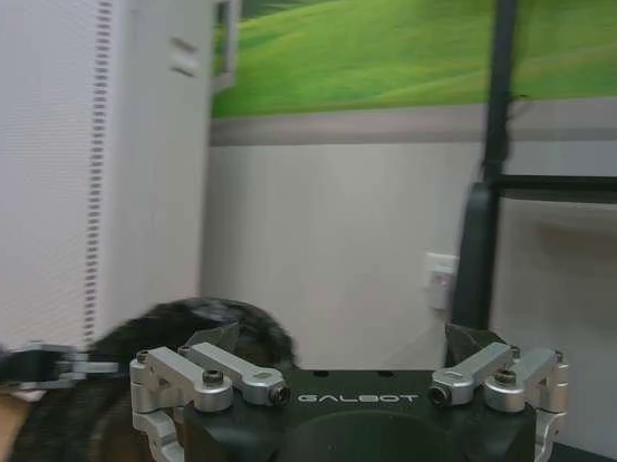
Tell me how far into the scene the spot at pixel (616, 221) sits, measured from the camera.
0.820 meters
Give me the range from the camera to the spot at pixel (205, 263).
1.337 meters
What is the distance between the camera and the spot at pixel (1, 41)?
1.003 meters
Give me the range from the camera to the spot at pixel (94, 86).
0.846 meters
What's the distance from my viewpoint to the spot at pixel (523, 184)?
0.642 meters
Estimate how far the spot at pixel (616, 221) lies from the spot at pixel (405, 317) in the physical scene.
0.476 meters
